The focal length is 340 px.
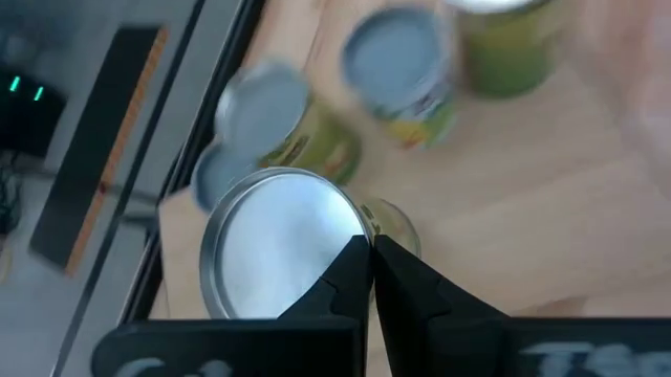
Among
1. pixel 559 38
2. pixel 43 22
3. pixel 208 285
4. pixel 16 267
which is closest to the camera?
pixel 208 285

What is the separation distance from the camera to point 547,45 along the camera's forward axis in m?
0.198

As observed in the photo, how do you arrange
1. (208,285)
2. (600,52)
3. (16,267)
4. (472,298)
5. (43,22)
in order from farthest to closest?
(43,22) → (16,267) → (600,52) → (208,285) → (472,298)

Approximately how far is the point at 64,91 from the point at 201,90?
4.199 feet

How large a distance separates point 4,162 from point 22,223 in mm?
498

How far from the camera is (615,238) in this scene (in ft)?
0.671

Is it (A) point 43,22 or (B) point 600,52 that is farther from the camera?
(A) point 43,22

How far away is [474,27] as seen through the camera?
18.7 cm

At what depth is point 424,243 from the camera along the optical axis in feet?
0.815

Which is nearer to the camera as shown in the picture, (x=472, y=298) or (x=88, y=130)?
(x=472, y=298)

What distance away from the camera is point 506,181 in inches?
9.34

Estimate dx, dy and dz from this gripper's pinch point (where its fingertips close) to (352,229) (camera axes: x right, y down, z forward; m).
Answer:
(-0.006, -0.007, 0.002)

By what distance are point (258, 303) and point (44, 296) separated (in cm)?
242.5

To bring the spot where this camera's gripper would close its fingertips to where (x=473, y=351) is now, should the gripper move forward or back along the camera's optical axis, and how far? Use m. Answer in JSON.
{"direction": "back", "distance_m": 0.066}

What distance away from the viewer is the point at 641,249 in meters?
0.199

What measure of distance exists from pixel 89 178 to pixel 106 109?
433mm

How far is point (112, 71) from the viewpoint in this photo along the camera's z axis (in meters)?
2.101

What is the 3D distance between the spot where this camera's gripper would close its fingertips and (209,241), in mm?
65

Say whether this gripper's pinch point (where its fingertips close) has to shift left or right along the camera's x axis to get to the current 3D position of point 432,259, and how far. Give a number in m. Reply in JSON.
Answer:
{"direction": "right", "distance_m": 0.057}

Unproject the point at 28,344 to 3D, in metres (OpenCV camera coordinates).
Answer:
(-1.675, 0.822, 1.820)

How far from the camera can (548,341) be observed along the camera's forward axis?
0.035 metres

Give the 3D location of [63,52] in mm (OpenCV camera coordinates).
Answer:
(-1964, -994, 2396)

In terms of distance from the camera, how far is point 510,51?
194mm

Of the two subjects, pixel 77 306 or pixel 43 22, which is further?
pixel 43 22

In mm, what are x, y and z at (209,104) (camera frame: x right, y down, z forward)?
(-159, -108, 414)

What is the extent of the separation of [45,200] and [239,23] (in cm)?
235.1

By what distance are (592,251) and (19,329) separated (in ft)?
8.732
